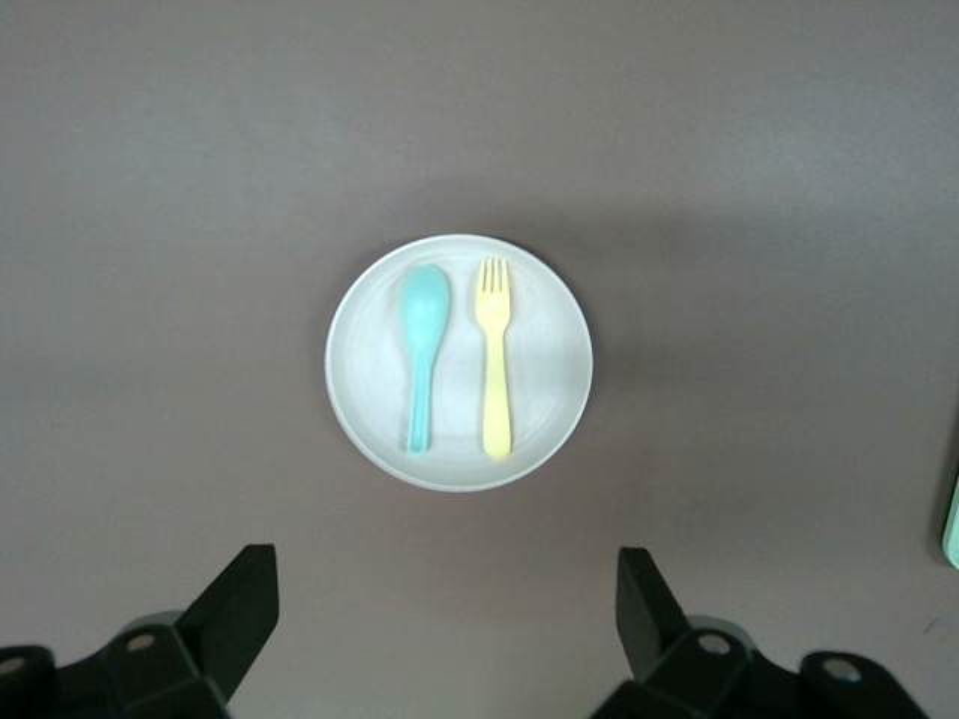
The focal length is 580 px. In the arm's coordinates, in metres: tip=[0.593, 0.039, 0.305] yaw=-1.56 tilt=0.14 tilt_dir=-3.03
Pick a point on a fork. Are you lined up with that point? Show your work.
Fork: at (492, 355)
Going straight down, the gripper lands at: (464, 358)
Error right in the image: about 0.021 m
Error up in the image: about 0.004 m
Image right, in the arm's axes = (cos(yaw), sin(yaw)) = (cos(-1.56), sin(-1.56)) = (0.011, -1.000)
Image up, in the arm's axes = (-sin(yaw), cos(yaw)) = (1.000, 0.011)
Move = error right * image right + error up * image up = 0.021 * (0.011, -1.000) + 0.004 * (1.000, 0.011) = (0.004, -0.021) m
Target = tip + move = (0.593, 0.039) + (0.004, -0.021) = (0.597, 0.018) m
Length of the move = sqrt(0.004^2 + (-0.021)^2) = 0.021 m
Lined up (within 0.02 m)? 0.021 >= 0.02, so no
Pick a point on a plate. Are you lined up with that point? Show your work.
Plate: at (543, 352)
Going straight down, the gripper lands at: (464, 358)
Error right in the image: about 0.061 m
Error up in the image: about 0.003 m
Image right, in the arm's axes = (cos(yaw), sin(yaw)) = (cos(-1.56), sin(-1.56)) = (0.011, -1.000)
Image up, in the arm's axes = (-sin(yaw), cos(yaw)) = (1.000, 0.011)
Move = error right * image right + error up * image up = 0.061 * (0.011, -1.000) + 0.003 * (1.000, 0.011) = (0.004, -0.061) m
Target = tip + move = (0.593, 0.039) + (0.004, -0.061) = (0.597, -0.022) m
Length of the move = sqrt(0.004^2 + (-0.061)^2) = 0.061 m
Lined up (within 0.02 m)? 0.061 >= 0.02, so no
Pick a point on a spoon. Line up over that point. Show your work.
Spoon: at (421, 346)
Going straight down, the gripper lands at: (464, 358)
Error right in the image: about -0.032 m
Error up in the image: about 0.013 m
Image right, in the arm's axes = (cos(yaw), sin(yaw)) = (cos(-1.56), sin(-1.56)) = (0.011, -1.000)
Image up, in the arm's axes = (-sin(yaw), cos(yaw)) = (1.000, 0.011)
Move = error right * image right + error up * image up = -0.032 * (0.011, -1.000) + 0.013 * (1.000, 0.011) = (0.013, 0.032) m
Target = tip + move = (0.593, 0.039) + (0.013, 0.032) = (0.606, 0.071) m
Length of the move = sqrt(0.013^2 + 0.032^2) = 0.035 m
Lined up to begin with (within 0.02 m)? 0.035 >= 0.02, so no
